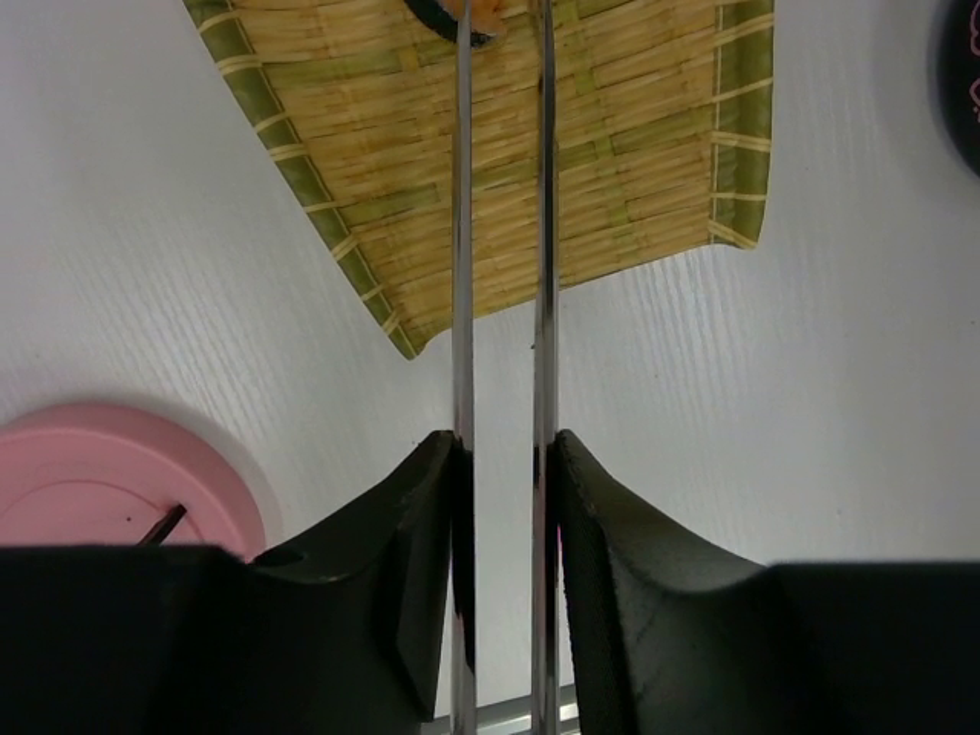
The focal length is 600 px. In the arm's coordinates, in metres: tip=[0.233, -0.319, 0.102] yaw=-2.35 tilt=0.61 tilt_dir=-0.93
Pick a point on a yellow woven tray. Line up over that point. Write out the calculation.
Yellow woven tray: at (342, 83)
Spot straight below the gripper: (480, 356)
Gap right in the image ≈ -0.043 m
Gap up in the image ≈ 0.094 m
Image right, in the arm's axes = (cos(yaw), sin(yaw)) = (cos(-2.35), sin(-2.35)) = (-0.703, -0.711)
Image up, in the arm's axes = (-sin(yaw), cos(yaw)) = (0.711, -0.703)
Move = gap right × image right + gap up × image up = -0.043 × (-0.703, -0.711) + 0.094 × (0.711, -0.703) = (0.097, -0.036) m
Goal = tip + move = (0.233, -0.319) + (0.097, -0.036) = (0.330, -0.355) m
Distance to move = √(0.097² + (-0.036)²) = 0.103 m
Lined up to begin with (within 0.02 m)? 0.103 ≥ 0.02, so no
